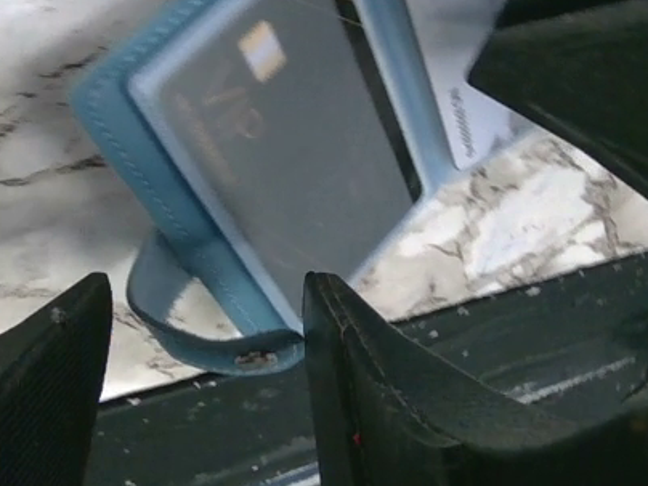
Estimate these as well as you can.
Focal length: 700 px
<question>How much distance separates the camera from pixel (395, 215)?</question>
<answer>Around 200 millimetres.</answer>
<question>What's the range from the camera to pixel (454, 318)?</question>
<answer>Around 267 millimetres.</answer>
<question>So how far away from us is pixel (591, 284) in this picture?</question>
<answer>Around 305 millimetres.</answer>
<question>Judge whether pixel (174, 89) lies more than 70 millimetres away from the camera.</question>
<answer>Yes.</answer>
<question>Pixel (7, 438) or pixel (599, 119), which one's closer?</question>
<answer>Pixel (7, 438).</answer>
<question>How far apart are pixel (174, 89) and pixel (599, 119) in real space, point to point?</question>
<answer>Around 85 millimetres.</answer>
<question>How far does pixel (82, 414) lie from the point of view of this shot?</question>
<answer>Around 117 millimetres.</answer>
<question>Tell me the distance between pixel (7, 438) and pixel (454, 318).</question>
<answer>Around 207 millimetres.</answer>
